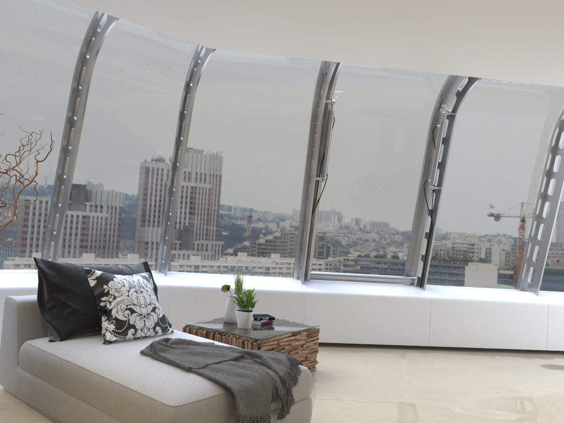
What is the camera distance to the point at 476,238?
634 cm

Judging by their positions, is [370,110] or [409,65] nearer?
[409,65]

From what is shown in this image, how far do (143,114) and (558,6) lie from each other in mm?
3927

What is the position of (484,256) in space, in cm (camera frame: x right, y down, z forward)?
(267, 60, 642)

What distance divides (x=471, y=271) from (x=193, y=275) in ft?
11.9

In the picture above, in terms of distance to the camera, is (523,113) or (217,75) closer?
(217,75)

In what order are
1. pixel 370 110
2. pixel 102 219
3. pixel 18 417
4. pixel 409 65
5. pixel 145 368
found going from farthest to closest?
pixel 370 110 → pixel 102 219 → pixel 409 65 → pixel 18 417 → pixel 145 368

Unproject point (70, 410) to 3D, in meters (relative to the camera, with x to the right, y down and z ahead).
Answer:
(-1.27, 1.19, 2.93)

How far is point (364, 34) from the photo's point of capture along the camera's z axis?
3870 millimetres

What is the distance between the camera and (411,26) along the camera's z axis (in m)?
3.68

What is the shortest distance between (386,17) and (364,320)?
11.4ft

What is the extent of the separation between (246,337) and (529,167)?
4.34 m

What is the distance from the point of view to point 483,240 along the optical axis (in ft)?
20.9

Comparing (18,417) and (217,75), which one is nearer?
(18,417)

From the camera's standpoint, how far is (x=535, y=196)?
20.6 ft

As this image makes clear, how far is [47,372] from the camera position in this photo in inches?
124

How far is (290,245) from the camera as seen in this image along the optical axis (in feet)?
20.0

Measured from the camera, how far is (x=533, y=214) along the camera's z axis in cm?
635

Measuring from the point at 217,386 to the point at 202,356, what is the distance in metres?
0.42

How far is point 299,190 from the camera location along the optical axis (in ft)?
19.5

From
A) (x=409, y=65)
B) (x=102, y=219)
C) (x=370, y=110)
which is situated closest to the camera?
(x=409, y=65)

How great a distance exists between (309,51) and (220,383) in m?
2.92

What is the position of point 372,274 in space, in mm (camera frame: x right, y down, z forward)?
(1145, 797, 6172)
